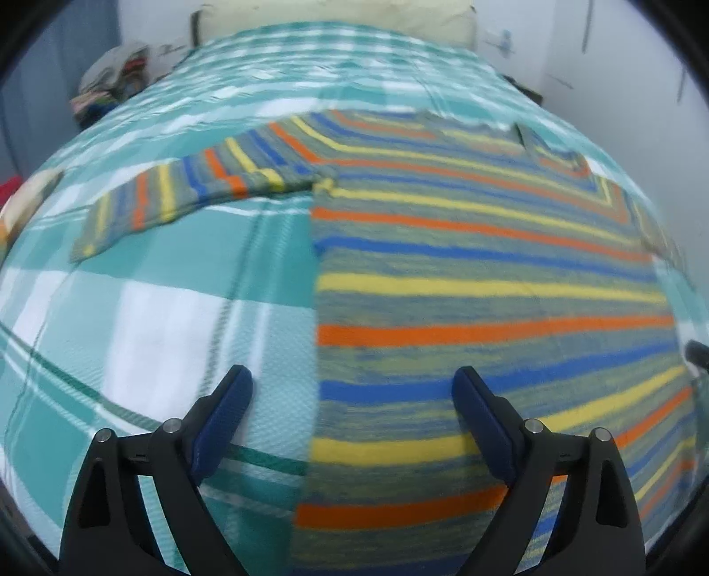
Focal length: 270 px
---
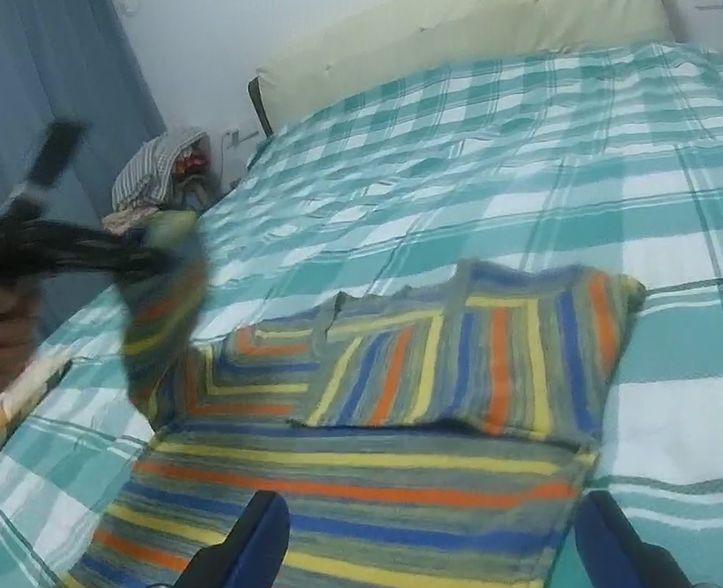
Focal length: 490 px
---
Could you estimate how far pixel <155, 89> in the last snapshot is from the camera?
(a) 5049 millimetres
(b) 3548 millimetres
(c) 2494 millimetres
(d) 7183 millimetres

c

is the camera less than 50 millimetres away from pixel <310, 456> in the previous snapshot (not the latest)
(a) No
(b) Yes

a

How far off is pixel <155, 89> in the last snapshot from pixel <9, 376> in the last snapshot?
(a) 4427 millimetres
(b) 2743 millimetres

b

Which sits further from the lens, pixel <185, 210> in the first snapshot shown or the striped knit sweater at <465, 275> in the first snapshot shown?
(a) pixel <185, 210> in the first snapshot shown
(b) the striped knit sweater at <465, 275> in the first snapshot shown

a

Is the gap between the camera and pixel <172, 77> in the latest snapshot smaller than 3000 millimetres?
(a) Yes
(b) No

a

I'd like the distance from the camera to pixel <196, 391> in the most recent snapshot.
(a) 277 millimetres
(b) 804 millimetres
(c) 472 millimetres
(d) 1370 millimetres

c

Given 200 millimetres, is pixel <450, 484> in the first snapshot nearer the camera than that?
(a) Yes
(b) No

a

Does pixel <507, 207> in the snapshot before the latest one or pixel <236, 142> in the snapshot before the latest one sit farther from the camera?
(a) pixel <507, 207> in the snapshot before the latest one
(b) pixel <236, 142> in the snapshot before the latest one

b

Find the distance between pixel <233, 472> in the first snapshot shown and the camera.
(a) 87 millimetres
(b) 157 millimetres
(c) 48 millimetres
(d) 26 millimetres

a

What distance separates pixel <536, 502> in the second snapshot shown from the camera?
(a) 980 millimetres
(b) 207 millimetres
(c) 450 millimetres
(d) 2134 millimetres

b

